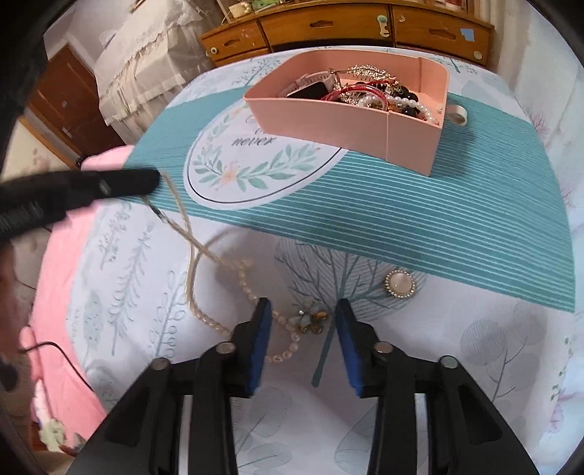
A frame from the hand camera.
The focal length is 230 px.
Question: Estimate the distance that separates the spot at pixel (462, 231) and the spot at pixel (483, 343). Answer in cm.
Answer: 7.6 cm

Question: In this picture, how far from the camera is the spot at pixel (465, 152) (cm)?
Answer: 14.4 cm

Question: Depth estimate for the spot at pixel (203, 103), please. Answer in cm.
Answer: 29.6 cm

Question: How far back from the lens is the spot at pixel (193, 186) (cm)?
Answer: 20.9 cm

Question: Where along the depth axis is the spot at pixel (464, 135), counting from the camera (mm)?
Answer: 150 mm

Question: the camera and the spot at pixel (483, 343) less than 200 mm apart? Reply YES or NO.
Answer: YES

